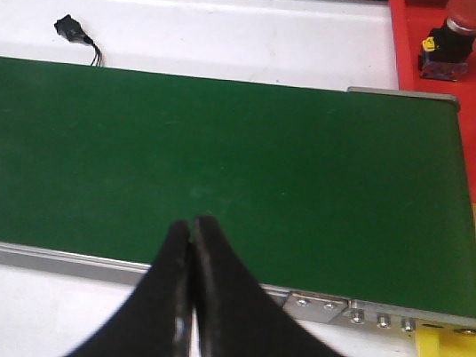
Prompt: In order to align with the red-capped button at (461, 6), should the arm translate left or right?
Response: right

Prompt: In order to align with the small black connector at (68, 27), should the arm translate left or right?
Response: left

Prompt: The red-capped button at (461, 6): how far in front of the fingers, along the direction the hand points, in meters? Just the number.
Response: 0.261

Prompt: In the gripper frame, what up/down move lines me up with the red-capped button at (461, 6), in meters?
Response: up 0.044

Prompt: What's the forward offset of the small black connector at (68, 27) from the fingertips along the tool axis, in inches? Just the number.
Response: 14.5

